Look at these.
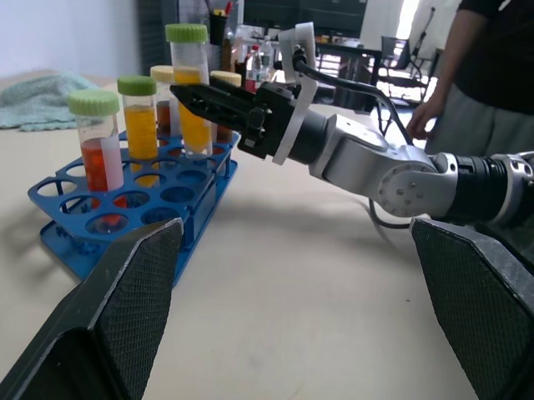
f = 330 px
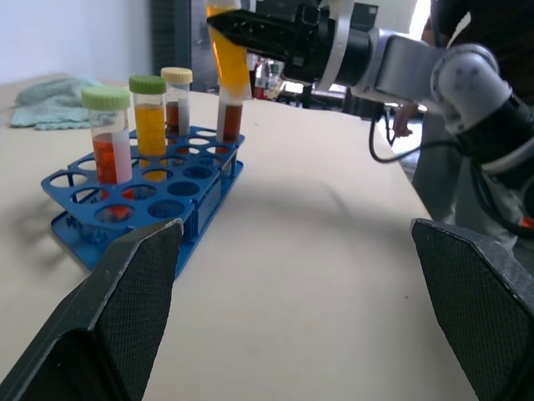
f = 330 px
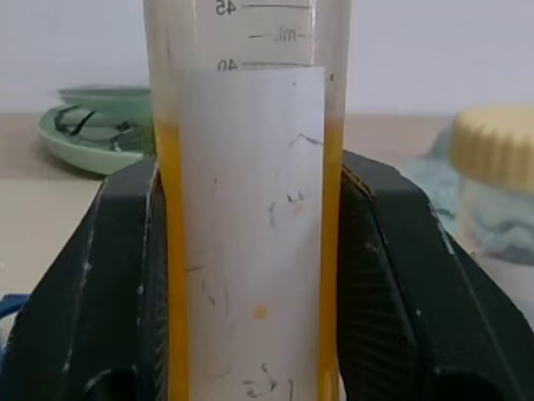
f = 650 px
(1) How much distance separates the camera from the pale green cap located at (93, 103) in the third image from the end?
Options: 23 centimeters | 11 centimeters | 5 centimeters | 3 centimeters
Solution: 23 centimeters
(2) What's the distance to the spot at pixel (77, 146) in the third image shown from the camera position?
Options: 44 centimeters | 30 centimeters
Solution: 44 centimeters
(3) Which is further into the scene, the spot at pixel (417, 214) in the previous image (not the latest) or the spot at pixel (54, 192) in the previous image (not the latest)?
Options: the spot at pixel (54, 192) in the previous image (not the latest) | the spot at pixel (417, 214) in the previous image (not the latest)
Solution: the spot at pixel (417, 214) in the previous image (not the latest)
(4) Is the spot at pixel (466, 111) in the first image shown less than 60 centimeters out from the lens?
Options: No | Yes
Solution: No
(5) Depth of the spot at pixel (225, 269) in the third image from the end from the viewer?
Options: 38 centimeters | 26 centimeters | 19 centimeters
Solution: 26 centimeters
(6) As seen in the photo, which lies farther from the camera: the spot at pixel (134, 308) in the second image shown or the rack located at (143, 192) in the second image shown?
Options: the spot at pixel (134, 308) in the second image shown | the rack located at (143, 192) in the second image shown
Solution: the rack located at (143, 192) in the second image shown
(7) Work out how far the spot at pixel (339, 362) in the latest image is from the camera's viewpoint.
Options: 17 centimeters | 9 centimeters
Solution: 9 centimeters
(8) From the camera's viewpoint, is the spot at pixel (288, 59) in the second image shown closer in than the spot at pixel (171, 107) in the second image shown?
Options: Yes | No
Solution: Yes
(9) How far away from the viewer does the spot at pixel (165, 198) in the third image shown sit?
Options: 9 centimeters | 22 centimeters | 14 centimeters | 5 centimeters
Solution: 9 centimeters
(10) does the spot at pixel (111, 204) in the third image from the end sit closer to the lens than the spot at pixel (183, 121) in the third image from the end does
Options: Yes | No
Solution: Yes
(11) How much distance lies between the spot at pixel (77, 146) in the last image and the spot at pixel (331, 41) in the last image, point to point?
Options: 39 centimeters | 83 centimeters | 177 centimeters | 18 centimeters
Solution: 39 centimeters
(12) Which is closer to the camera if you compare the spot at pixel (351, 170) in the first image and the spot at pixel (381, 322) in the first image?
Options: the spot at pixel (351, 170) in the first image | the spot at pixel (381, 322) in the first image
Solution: the spot at pixel (381, 322) in the first image
